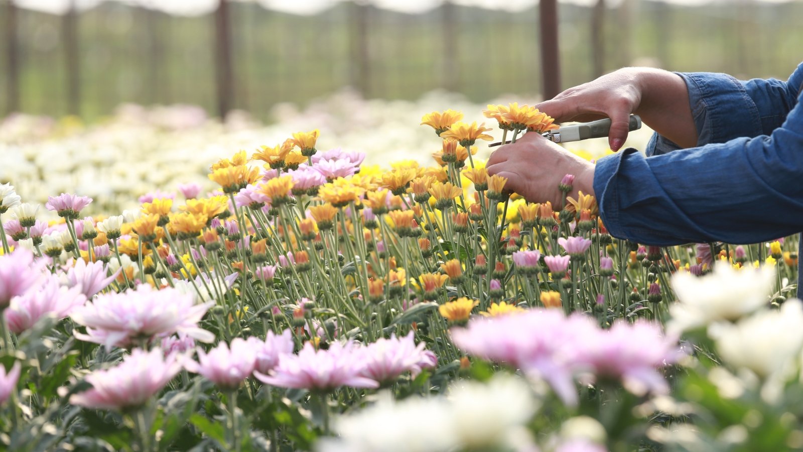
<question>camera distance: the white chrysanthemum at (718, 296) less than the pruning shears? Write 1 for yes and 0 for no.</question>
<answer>1</answer>
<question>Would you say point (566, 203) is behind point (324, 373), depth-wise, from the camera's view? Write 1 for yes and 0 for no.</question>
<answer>1</answer>
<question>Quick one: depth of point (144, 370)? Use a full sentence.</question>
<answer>Point (144, 370) lies at roughly 74.3 centimetres from the camera.</answer>
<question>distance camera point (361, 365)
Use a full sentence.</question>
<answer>Along the camera's viewing axis, point (361, 365) is 78.1 centimetres out.</answer>
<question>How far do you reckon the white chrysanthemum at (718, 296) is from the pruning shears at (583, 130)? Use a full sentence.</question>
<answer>The distance of the white chrysanthemum at (718, 296) from the pruning shears at (583, 130) is about 43.5 centimetres.</answer>
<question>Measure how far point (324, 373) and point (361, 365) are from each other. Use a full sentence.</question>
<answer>The distance separating point (324, 373) and point (361, 365) is roughly 2.6 centimetres.</answer>
